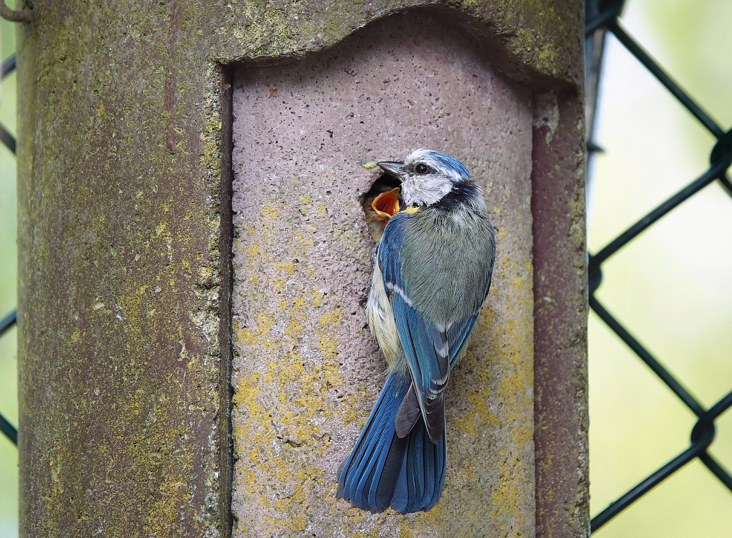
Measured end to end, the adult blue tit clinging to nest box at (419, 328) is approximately four inches.
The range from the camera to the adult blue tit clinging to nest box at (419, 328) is twelve inches.
